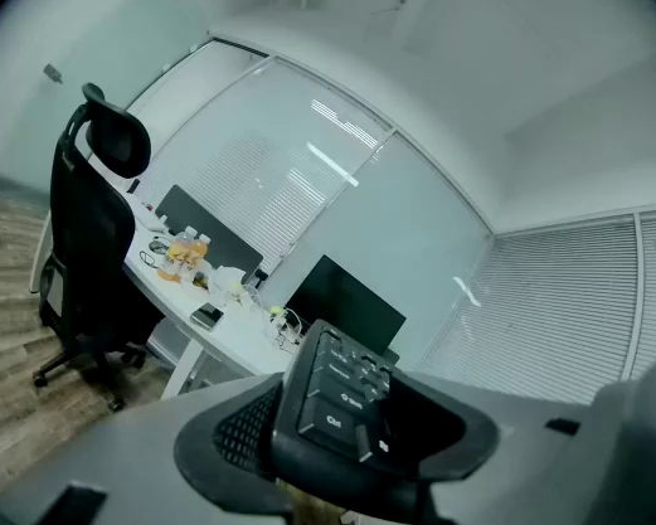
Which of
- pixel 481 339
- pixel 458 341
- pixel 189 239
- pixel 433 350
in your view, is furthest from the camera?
pixel 433 350

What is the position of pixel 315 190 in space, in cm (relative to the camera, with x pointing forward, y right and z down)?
(120.5, -8.3, -46.6)

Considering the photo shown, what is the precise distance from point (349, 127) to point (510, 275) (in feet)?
5.294

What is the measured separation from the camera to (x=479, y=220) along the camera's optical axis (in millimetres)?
1390

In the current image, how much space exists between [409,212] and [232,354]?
1.348m

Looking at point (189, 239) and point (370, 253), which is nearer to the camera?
point (189, 239)

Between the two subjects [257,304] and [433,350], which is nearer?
[257,304]

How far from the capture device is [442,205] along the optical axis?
4.398 feet

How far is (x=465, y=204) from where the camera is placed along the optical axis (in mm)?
1376

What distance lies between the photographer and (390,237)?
1263 mm

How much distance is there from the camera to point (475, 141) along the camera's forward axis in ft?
4.632

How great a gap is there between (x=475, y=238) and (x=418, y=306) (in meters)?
0.818

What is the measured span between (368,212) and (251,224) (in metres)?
0.758

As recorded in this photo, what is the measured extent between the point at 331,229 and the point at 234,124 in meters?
1.077

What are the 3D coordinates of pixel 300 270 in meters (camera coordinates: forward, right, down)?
(1.166, -0.171, 0.046)

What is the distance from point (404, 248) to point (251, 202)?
1.065 metres

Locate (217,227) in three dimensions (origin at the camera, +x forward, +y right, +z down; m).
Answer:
(1.064, -0.664, -0.220)

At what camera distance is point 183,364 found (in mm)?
471

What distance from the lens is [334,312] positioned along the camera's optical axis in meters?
0.991

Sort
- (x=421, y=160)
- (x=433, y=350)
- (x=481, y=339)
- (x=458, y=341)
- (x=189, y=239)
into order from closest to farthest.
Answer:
1. (x=189, y=239)
2. (x=481, y=339)
3. (x=458, y=341)
4. (x=433, y=350)
5. (x=421, y=160)

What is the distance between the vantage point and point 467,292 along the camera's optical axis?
1.309m

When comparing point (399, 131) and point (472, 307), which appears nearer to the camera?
point (472, 307)

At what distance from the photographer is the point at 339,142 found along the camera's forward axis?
4.142 feet
